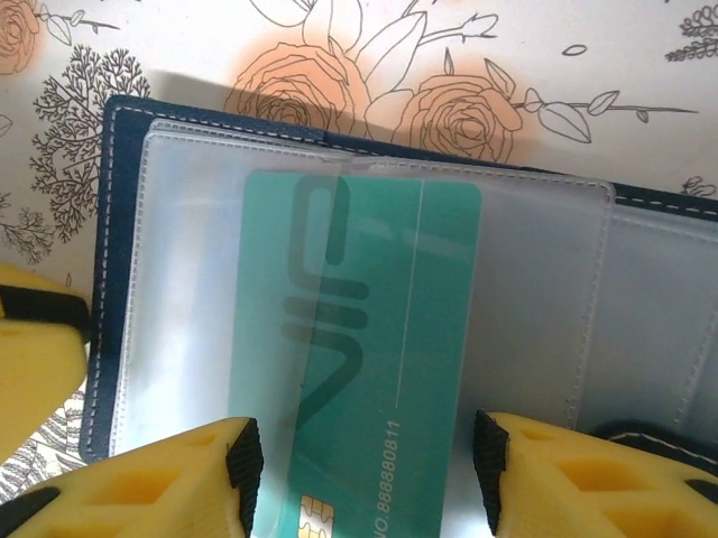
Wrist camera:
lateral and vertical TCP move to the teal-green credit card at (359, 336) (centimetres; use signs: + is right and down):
0, -2
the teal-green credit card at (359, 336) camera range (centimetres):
9
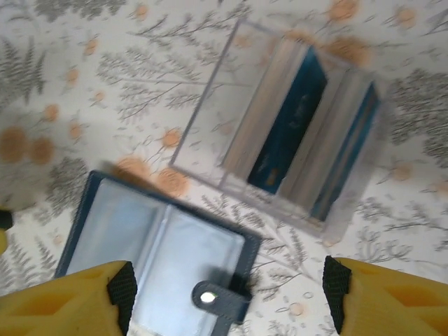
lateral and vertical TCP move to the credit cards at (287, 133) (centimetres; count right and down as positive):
4, -2
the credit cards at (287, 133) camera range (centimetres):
16
